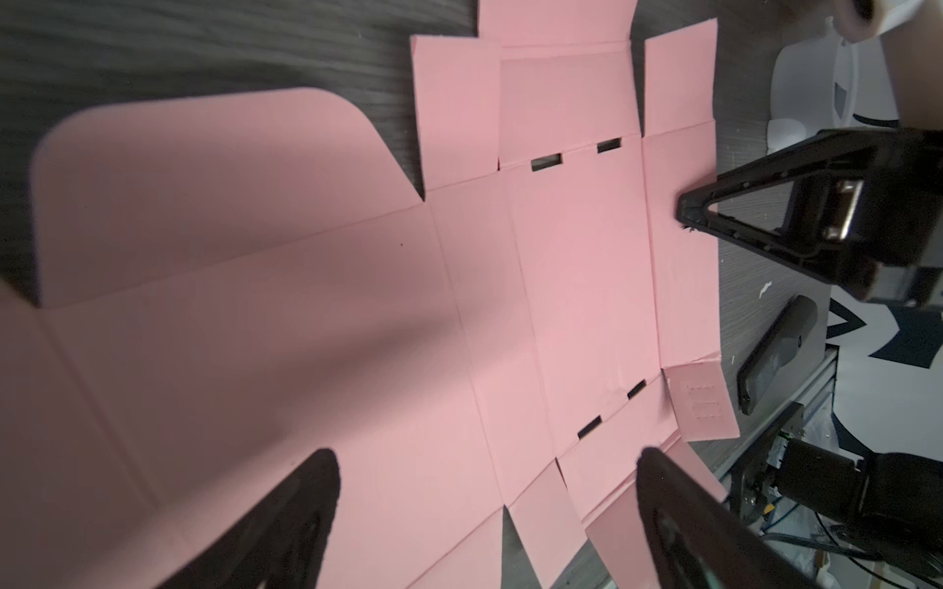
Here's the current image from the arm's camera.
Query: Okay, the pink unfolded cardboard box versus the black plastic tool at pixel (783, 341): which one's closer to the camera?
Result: the pink unfolded cardboard box
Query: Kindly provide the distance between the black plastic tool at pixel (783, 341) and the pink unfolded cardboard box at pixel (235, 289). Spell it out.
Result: forty-eight centimetres
